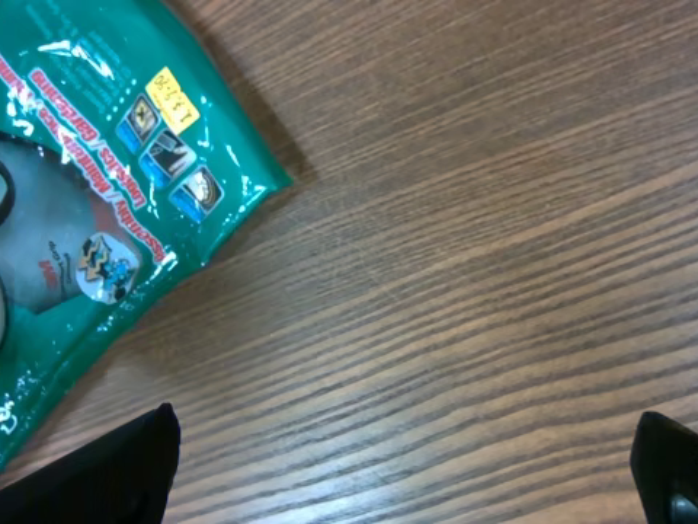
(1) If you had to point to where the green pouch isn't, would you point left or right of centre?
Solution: right
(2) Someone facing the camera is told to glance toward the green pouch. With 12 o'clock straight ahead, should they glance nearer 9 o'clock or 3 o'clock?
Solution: 3 o'clock
